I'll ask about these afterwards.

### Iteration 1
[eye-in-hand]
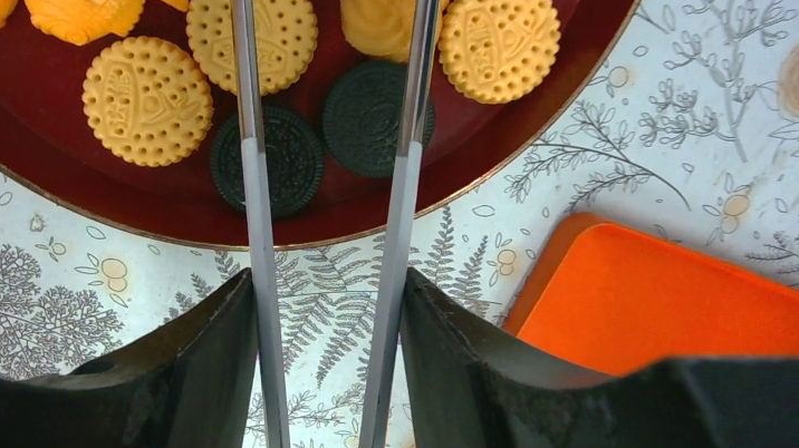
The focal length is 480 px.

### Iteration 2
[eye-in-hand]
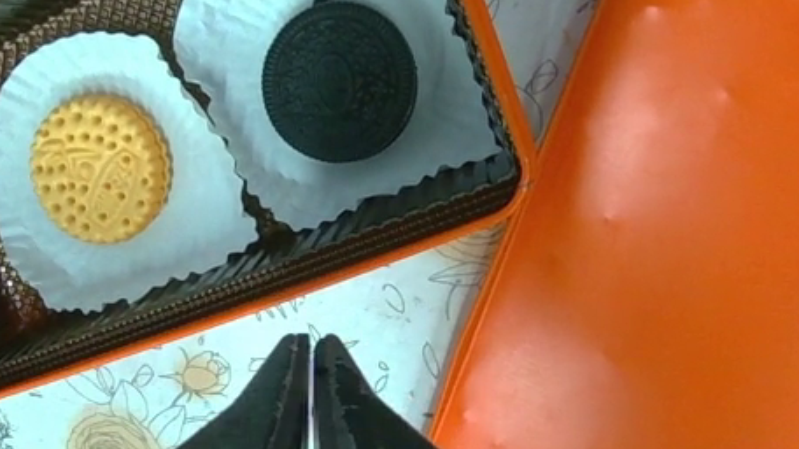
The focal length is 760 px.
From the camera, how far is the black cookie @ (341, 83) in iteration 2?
Approx. 22.4cm.
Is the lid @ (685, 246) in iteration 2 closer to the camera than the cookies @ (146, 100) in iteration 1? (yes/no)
No.
